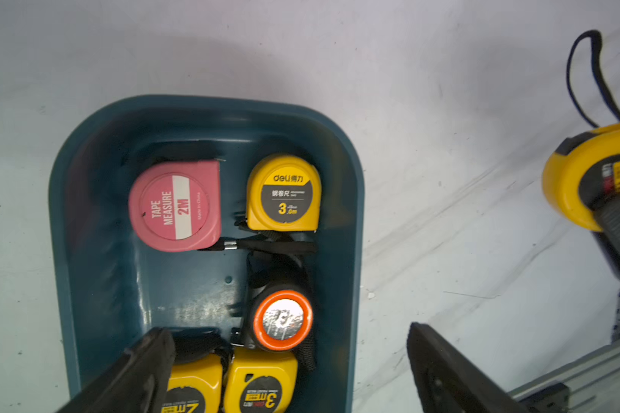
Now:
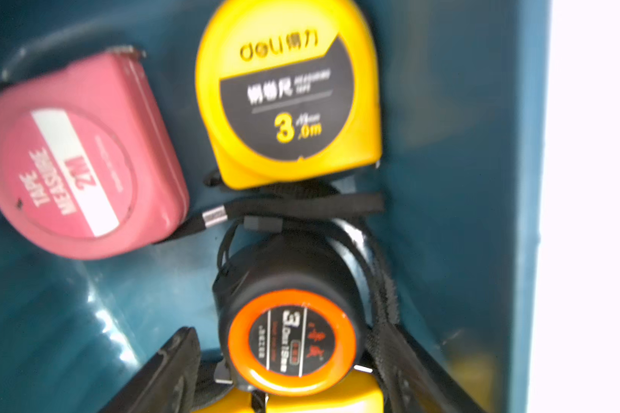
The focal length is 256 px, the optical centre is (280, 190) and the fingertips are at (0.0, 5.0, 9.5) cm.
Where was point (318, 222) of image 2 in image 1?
[283, 255]
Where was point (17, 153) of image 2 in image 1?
[155, 191]
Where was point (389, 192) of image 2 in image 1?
[317, 245]
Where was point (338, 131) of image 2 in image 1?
[302, 214]
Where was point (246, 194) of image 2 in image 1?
[252, 235]
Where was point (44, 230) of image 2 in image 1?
[150, 230]
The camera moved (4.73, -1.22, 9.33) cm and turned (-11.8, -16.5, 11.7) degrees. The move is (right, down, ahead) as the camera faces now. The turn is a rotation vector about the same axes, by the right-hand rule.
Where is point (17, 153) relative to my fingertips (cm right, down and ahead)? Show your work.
Match in image 1: (155, 191)
Lens distortion: small
With the camera's turn undone = (155, 191) rotated by (11.8, 16.5, -11.7) degrees = (233, 156)
Shift in x = 233 - 17 = 216 px
Pixels from centre = 233 - 280 = -47 px
Depth = (focal length · move right - pixels from centre · move ahead) / shift = (256 · 4.73 - (-47) · 9.33) / 216 = (1210.88 - (-438.51)) / 216 = 1649.39 / 216 = 7.6 cm
Right of the camera = (x - centre x) · depth / focal length = (17 - 280) · 7.6 / 256 = -7.8 cm
Down from the camera = (y - centre y) · depth / focal length = (153 - 190) · 7.6 / 256 = -1.1 cm
Offset = (right, down, depth) - fingertips = (-7.8, -1.1, 7.6) - (0.0, 5.0, 9.5) = (-7.8, -6.1, -1.9) cm
Is that point where the fingertips would close? no
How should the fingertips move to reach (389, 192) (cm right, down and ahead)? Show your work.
Match in image 1: (317, 245)
Lens distortion: small, but non-square pixels can throw off triangulation
Estimated depth ≈ 9.2 cm
Right of the camera = (x - centre x) · depth / focal length = (389 - 280) · 9.2 / 256 = 3.9 cm
Down from the camera = (y - centre y) · depth / focal length = (192 - 190) · 9.2 / 256 = 0.1 cm
Offset = (right, down, depth) - fingertips = (3.9, 0.1, 9.2) - (0.0, 5.0, 9.5) = (3.9, -4.9, -0.3) cm
Is that point where the fingertips would close? no
